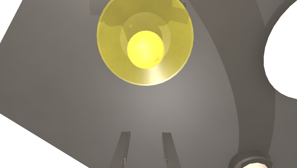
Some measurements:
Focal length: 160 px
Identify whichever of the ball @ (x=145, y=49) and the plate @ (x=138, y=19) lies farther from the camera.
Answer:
the plate
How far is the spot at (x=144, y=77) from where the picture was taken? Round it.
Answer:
around 0.28 meters
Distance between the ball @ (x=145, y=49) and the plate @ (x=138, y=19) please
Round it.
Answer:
around 0.07 meters
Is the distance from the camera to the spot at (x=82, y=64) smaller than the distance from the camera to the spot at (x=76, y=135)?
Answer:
yes
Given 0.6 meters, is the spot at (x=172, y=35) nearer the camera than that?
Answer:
yes
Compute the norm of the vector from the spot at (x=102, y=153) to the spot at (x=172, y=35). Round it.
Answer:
around 0.29 meters
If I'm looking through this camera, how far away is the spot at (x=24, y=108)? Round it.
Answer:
around 0.33 meters
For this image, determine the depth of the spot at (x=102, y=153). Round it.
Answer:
around 0.37 meters
